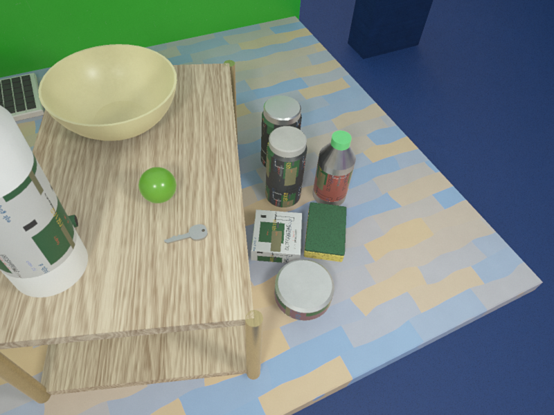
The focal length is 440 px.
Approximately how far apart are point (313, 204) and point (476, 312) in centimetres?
29.4

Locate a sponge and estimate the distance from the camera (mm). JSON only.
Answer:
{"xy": [325, 232], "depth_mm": 691}

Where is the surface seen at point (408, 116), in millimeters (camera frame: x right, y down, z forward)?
(568, -394, 1894)

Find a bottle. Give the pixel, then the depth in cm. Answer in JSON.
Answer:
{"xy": [334, 170], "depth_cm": 68.0}

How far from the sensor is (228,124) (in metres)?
0.614

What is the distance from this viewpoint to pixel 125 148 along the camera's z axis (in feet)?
1.891

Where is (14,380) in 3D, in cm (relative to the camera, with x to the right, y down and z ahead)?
(-28.3, 18.6, 47.1)

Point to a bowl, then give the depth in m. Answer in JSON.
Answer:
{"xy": [109, 91], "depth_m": 0.630}

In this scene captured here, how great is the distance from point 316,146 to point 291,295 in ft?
1.114

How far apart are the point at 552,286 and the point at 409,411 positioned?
0.658 metres

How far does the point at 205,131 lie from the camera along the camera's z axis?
0.604 meters

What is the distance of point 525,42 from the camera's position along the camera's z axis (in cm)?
230.8

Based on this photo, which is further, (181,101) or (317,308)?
(181,101)

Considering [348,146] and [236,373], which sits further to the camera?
[348,146]

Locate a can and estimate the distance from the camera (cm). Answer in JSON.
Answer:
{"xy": [303, 290], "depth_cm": 61.5}

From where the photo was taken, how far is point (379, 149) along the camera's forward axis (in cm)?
84.7

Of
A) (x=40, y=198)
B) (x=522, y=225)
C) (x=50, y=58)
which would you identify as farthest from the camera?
(x=522, y=225)

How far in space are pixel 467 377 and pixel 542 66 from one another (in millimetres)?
1711

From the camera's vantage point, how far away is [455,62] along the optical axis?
7.096ft

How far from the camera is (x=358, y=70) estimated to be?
208.3 centimetres

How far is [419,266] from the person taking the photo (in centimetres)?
68.9
